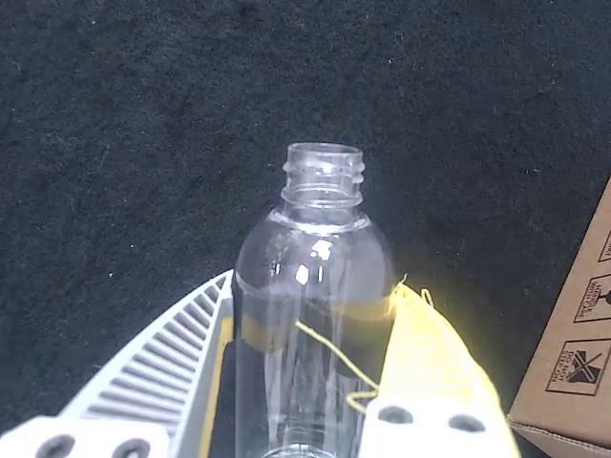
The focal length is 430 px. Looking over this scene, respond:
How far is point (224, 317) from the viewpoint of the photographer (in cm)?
11.5

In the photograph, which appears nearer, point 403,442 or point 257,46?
point 403,442

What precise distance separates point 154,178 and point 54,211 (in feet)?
0.122

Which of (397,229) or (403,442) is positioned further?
(397,229)

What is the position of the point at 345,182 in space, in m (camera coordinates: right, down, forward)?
(0.013, -0.011, 0.114)

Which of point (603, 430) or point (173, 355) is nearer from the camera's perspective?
point (173, 355)

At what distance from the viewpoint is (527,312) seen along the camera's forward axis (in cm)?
18.6

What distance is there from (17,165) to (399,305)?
0.147 meters

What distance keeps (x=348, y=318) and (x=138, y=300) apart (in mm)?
87

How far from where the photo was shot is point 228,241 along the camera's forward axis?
0.170 metres

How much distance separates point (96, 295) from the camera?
0.156 metres

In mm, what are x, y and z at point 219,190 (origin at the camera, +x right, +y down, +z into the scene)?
(-30, -13, 175)

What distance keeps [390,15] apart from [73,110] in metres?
0.154

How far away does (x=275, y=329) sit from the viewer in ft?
0.359

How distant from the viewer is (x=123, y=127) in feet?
0.574

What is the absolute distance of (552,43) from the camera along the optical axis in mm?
232

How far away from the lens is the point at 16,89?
0.172 metres

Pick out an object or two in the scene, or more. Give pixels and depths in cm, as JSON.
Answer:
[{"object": "uncapped bottle", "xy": [320, 219], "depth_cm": 11.4}]
